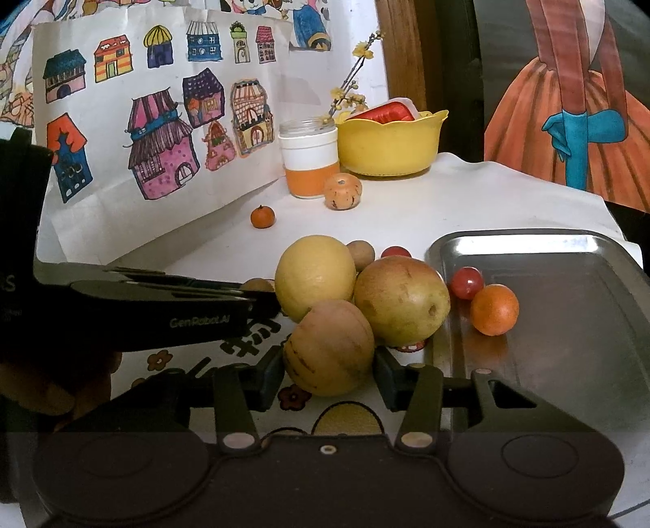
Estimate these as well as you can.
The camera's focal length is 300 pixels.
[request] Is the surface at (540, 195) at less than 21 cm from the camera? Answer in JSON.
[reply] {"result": false}
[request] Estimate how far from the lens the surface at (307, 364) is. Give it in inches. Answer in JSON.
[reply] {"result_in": 4.8}
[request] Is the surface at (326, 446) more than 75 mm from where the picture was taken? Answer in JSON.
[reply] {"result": false}
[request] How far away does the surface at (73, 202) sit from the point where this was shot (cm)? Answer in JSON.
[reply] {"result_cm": 19.7}
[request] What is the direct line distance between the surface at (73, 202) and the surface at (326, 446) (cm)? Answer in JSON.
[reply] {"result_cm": 29.2}
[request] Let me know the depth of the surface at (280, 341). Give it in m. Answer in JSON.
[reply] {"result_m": 0.197}
